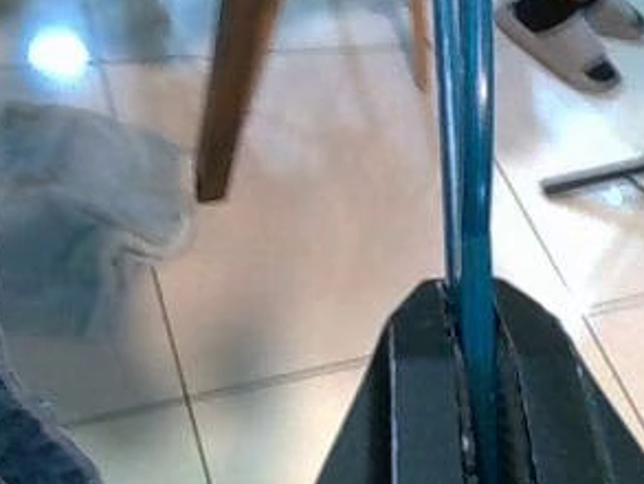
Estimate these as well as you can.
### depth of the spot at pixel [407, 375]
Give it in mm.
Estimated at 85 mm.

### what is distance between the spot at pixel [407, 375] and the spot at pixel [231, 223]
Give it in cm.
Estimated: 103.4 cm.

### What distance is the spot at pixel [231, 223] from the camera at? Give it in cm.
Around 111.2 cm.

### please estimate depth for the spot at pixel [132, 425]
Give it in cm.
The depth is 95.2 cm.

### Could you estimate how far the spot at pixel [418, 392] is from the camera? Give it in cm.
Roughly 8.3 cm.

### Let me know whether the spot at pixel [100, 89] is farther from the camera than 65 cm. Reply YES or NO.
YES

